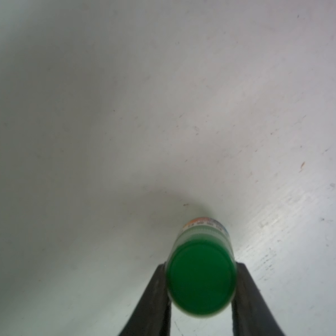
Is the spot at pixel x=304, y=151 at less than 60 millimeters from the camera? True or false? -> False.
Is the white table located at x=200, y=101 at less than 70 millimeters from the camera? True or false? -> False.
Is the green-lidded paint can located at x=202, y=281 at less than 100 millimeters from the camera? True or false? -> True.
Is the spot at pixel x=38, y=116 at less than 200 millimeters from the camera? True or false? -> True.
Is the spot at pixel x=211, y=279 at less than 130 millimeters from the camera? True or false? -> True.
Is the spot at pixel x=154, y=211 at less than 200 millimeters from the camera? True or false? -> True.
